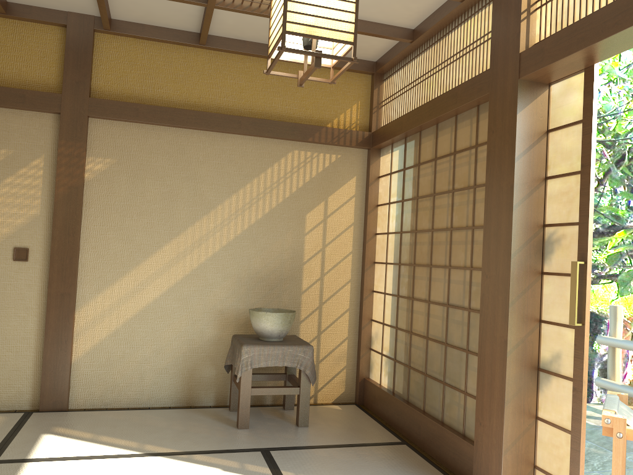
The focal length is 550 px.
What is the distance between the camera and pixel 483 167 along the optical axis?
3.27 m

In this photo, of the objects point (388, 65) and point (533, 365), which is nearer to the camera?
point (533, 365)

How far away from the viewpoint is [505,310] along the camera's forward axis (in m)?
2.83

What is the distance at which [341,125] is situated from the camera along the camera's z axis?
481 cm

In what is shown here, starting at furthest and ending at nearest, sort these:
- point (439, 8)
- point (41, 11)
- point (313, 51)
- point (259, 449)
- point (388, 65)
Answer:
point (388, 65) → point (41, 11) → point (439, 8) → point (259, 449) → point (313, 51)

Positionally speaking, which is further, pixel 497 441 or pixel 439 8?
pixel 439 8

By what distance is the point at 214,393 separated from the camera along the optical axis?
14.6ft

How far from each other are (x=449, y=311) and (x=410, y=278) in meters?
0.60

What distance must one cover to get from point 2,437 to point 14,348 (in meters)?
0.80

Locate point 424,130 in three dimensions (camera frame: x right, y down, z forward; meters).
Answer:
(0.80, -0.78, 4.04)

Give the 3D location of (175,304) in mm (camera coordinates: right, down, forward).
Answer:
(-1126, 537, 4388)

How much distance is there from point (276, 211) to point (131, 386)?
181cm

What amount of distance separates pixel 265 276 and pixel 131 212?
119 centimetres

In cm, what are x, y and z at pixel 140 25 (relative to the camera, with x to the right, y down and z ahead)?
(-138, -166, 429)

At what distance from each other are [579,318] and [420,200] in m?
1.66

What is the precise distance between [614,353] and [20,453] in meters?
5.33

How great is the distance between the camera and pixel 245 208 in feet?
15.0

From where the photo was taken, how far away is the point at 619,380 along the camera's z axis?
557 cm

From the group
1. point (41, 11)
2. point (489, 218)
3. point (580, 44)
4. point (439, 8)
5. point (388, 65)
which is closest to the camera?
point (580, 44)

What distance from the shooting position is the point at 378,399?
174 inches

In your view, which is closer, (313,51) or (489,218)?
(313,51)

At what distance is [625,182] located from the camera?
792 cm

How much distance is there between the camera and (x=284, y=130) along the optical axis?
181 inches
